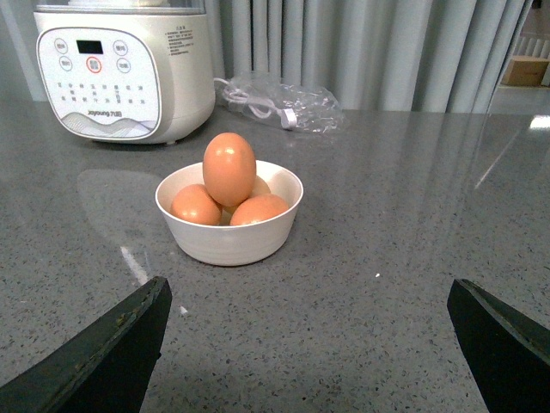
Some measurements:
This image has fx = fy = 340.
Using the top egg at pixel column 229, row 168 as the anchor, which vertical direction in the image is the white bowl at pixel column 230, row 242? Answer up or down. down
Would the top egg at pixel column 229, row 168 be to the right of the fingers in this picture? no
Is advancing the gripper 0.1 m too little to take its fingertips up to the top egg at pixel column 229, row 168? yes
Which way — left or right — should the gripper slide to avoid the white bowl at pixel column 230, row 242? right
